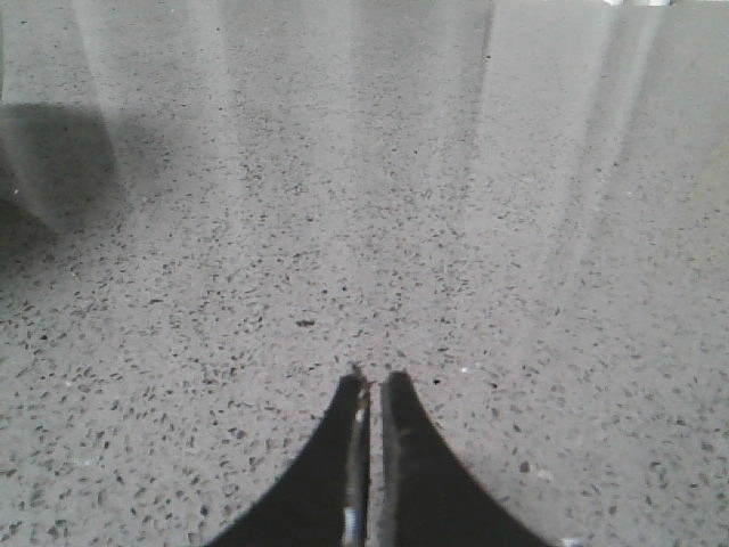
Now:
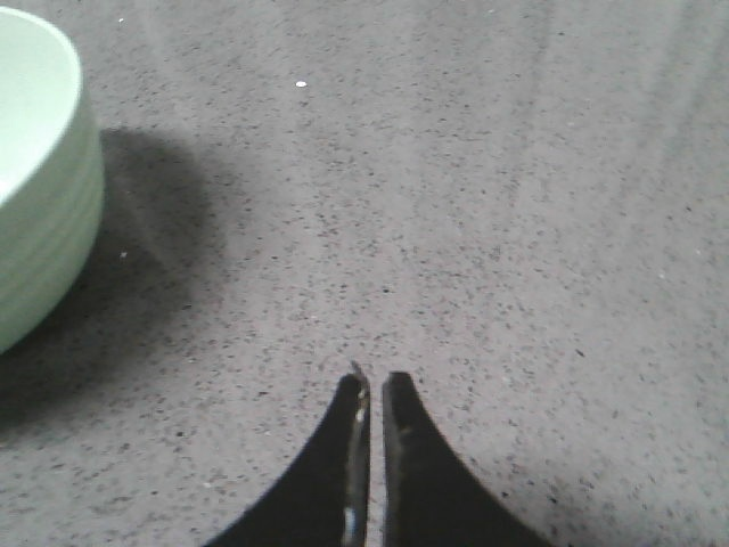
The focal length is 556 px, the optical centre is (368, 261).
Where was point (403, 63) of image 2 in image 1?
[345, 70]
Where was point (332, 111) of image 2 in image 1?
[269, 98]
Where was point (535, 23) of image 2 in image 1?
[473, 51]
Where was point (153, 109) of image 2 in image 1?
[79, 91]
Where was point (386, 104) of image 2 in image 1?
[326, 95]
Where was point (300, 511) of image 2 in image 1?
on the gripper
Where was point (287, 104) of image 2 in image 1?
[223, 92]
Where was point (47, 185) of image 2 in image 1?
out of view
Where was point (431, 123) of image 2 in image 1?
[371, 108]
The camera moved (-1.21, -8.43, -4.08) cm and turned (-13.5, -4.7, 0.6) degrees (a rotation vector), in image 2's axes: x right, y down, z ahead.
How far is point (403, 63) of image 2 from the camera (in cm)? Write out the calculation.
In image 1: (345, 70)
Lens distortion: small
Corrected for the turn = (345, 70) rotated by (13.5, 4.7, -0.6) degrees = (388, -93)
Parallax in y = -93 - 63 = -156 px
Pixels from centre = -93 - 261 = -354 px
Depth = (focal length · move down - pixels from centre · move ahead) / parallax = (556 · (-8.43) - (-354) · (-4.08)) / (-156) = (-4687.08 - 1444.32) / (-156) = -6131.4 / (-156) = 39.3 cm
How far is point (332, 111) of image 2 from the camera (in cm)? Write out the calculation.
In image 1: (269, 98)
Lens distortion: small
Corrected for the turn = (269, 98) rotated by (13.5, 4.7, -0.6) degrees = (305, -54)
Parallax in y = -54 - 111 = -165 px
Pixels from centre = -54 - 261 = -315 px
Depth = (focal length · move down - pixels from centre · move ahead) / parallax = (556 · (-8.43) - (-315) · (-4.08)) / (-165) = (-4687.08 - 1285.2) / (-165) = -5972.28 / (-165) = 36.2 cm
